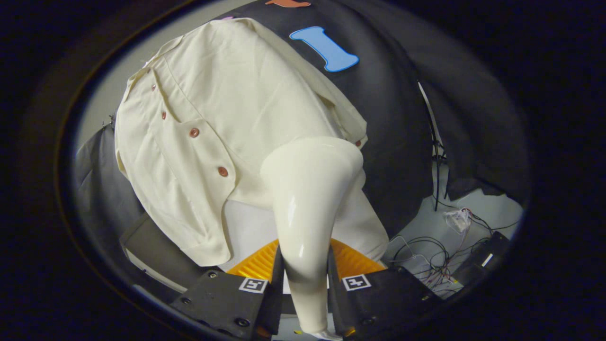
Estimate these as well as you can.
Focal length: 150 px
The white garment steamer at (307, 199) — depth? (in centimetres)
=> 11.1
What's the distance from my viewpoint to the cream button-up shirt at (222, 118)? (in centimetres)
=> 16.5
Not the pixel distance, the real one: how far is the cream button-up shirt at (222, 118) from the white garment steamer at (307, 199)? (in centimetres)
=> 16.0
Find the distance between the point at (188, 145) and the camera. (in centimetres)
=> 16.3
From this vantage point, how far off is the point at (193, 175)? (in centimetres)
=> 17.3
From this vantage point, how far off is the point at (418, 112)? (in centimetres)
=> 47.3
